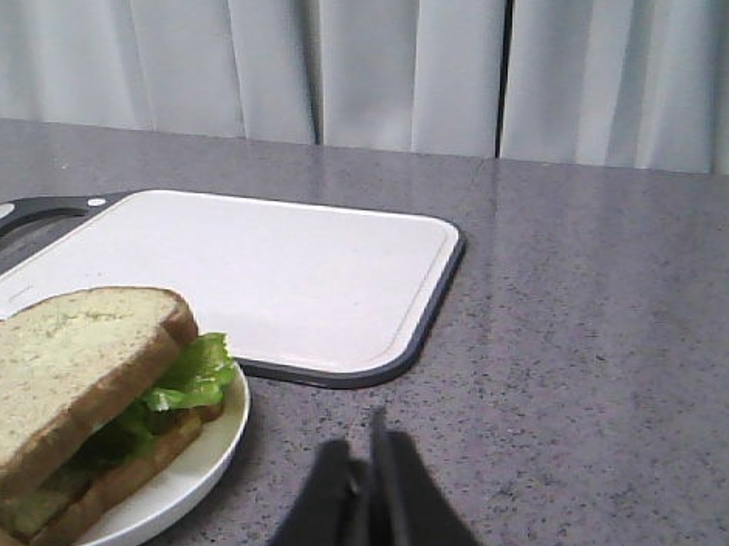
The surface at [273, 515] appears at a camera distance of 33.9 cm.
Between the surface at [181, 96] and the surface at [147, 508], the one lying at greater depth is the surface at [181, 96].
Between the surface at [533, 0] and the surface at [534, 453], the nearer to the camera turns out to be the surface at [534, 453].
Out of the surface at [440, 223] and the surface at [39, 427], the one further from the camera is the surface at [440, 223].
